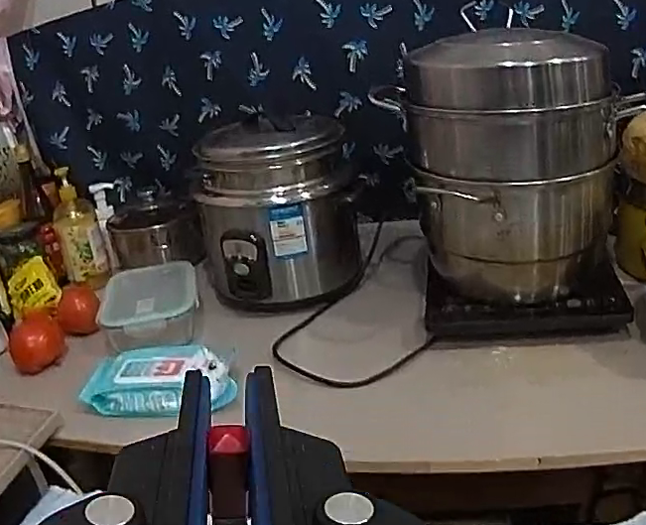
Prompt: Quick one: depth of pixel column 560, row 337? [mm] Roughly is fine.
Response: 772

Prompt: farther from camera: pixel column 54, row 333 or pixel column 124, row 108?
Response: pixel column 124, row 108

Prompt: Pixel column 588, row 415 — depth? [mm] Roughly is fine.
Response: 626

Prompt: Distance to pixel column 22, row 282 exceeds distance to pixel column 413, row 476 by how much? [mm] Roughly is fine.
Response: 340

Prompt: distance camera pixel column 540, row 18
[mm] Roughly is fine.
Response: 942

Prompt: Estimate the real-world distance between pixel column 540, row 18 and pixel column 588, row 415. [mm] Roughly is fine.
Response: 659

